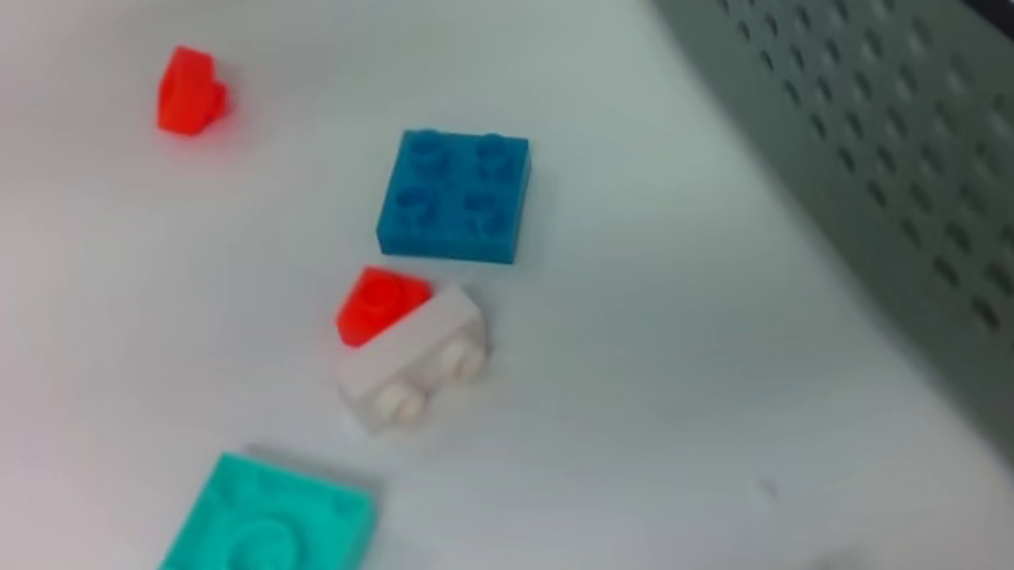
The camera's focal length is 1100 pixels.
Tell me if the blue block located at (454, 195) would slide into a 1.7 cm opening without touching the sides.
Answer:
No.
Next: overall length of the white block located at (434, 348). A rough figure will do.
Answer:
3 cm.
narrower than 4 cm, the small red block located at (381, 295)?
Answer:
Yes.
